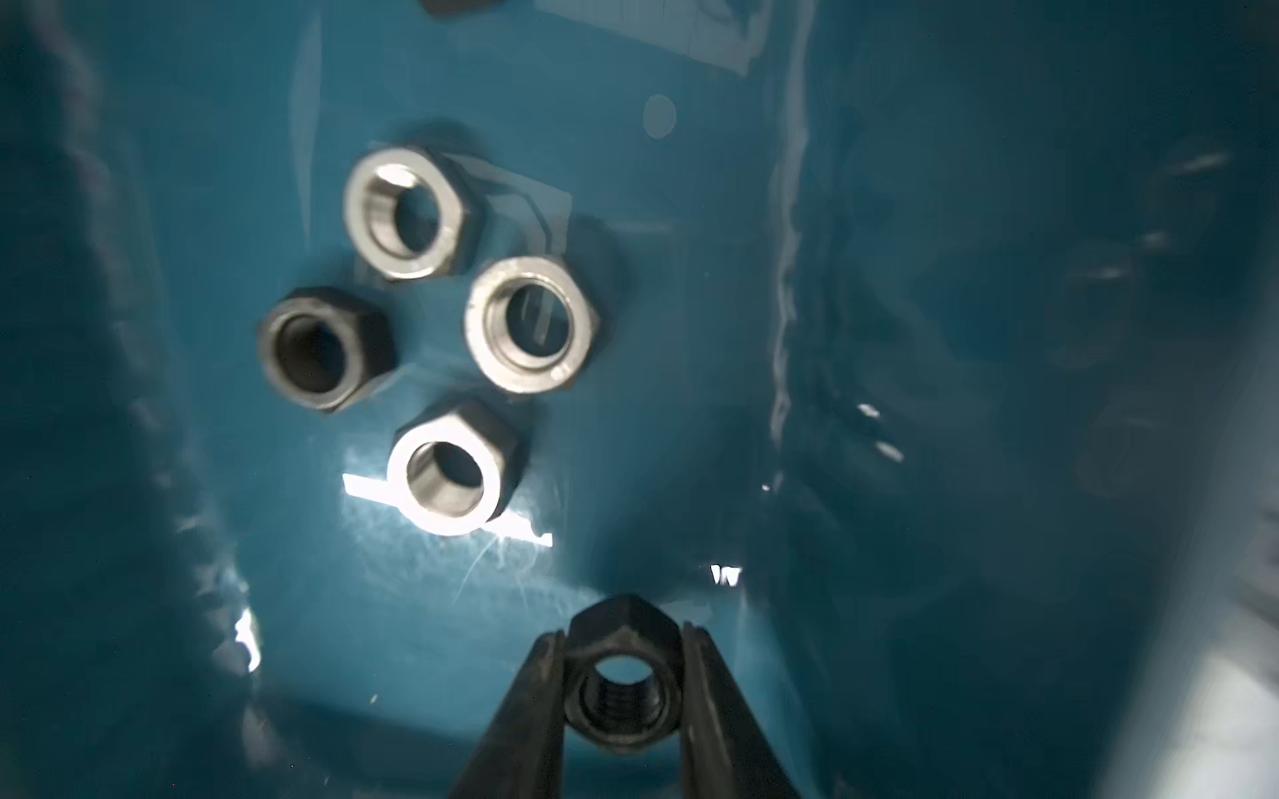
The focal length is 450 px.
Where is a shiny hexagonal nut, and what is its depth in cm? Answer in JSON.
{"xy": [450, 475], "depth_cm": 9.9}
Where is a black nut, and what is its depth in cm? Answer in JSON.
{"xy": [623, 717], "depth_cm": 8.9}
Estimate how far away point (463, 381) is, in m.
0.10
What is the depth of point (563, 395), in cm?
9.6
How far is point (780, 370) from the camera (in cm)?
9.1
